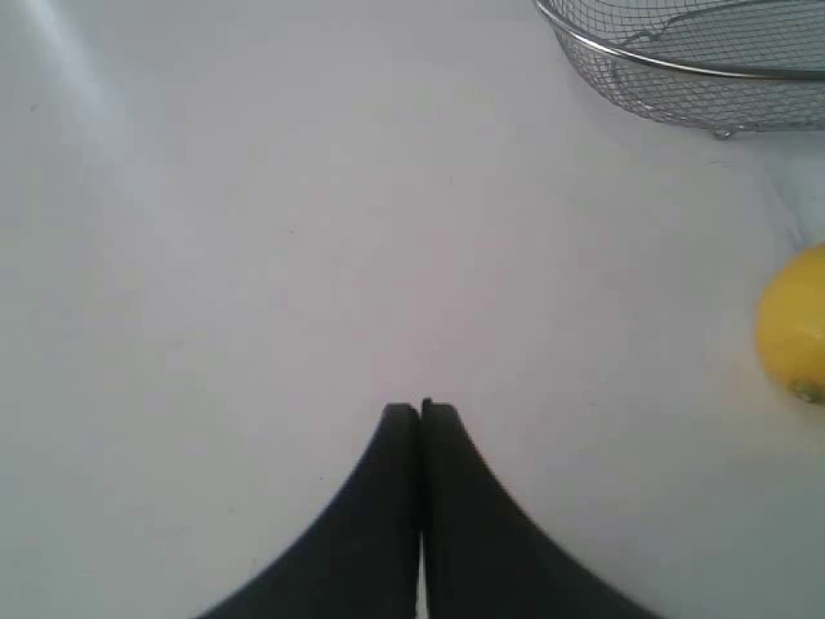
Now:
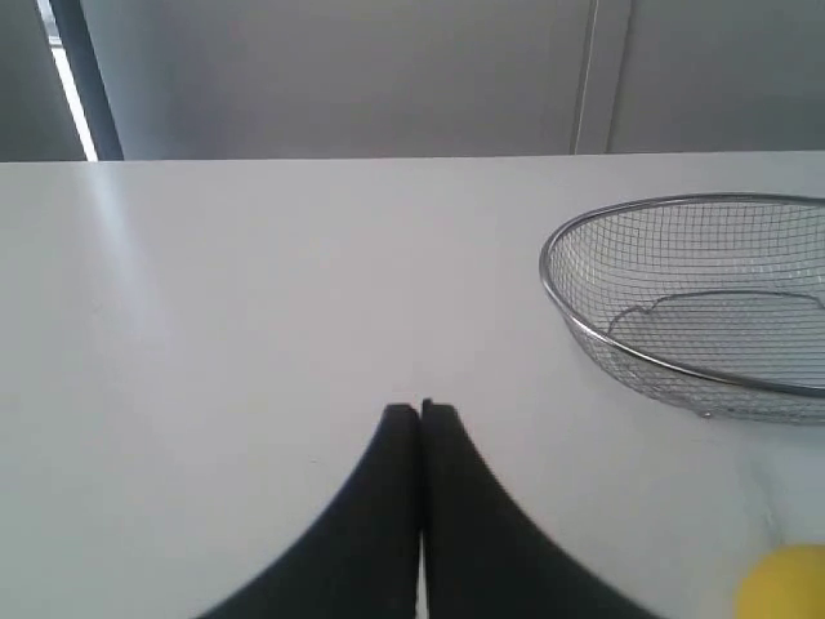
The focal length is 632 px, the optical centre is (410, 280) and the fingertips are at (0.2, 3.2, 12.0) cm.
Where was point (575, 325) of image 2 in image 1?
[572, 41]
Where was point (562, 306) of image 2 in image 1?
[557, 21]
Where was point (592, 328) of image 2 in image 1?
[594, 39]
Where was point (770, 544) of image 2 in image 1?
[794, 253]
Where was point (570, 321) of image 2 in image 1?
[567, 38]
